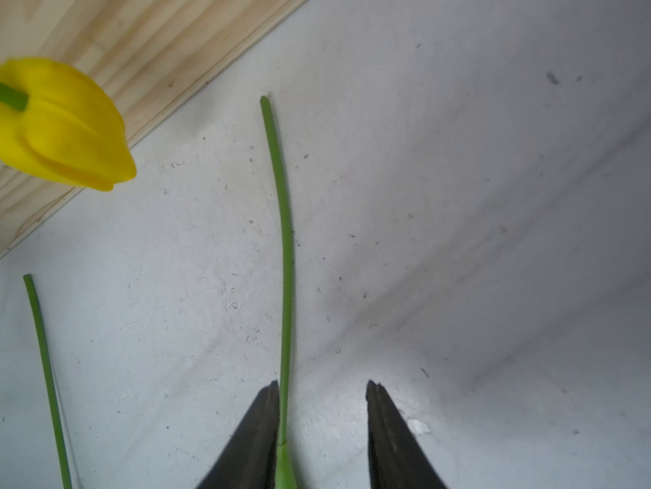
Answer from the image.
Q: What forward distance along the gripper's axis separates the fingertips from the green stem near (8, 92)?
A: Roughly 4.4 cm
Q: From the end effector's own viewpoint, up or down to point at the green stem near (8, 92)?
A: Up
Q: Find the left/right offset of the green stem near (8, 92) relative to the tips of the gripper.
A: Left: 11.1 cm
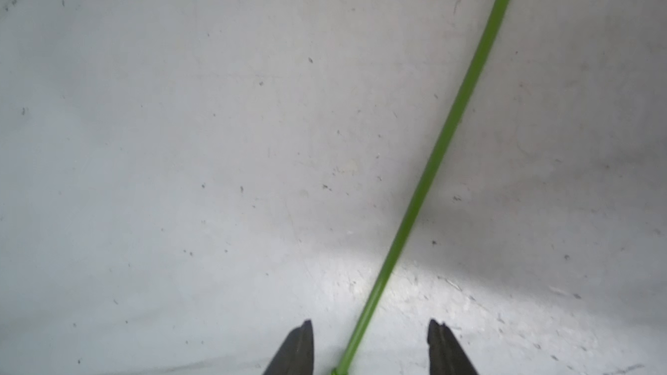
Q: What forward distance along the gripper's axis separates the fingertips from the green stem near (493, 25)?
A: Roughly 7.0 cm
Q: From the end effector's own viewpoint, up or down to point at the green stem near (493, 25)?
A: Up
Q: Find the left/right offset of the green stem near (493, 25) relative to the tips of the gripper.
A: Right: 4.6 cm
